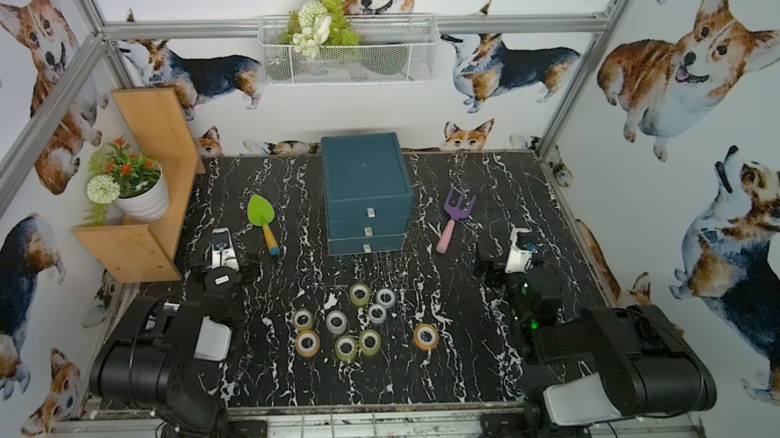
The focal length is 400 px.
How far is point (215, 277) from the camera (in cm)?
72.1
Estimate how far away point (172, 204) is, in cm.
103.7
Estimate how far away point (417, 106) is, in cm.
115.1
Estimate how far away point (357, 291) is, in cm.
94.7
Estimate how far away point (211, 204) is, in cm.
112.7
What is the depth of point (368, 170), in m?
0.898
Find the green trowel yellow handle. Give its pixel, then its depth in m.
(260, 212), 1.100 m
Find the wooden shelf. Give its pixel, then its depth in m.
(167, 132), 1.073 m
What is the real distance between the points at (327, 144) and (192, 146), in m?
0.414
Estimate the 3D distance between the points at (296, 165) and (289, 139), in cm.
8.4
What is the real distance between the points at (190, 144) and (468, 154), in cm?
82.7
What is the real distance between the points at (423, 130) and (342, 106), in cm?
26.5
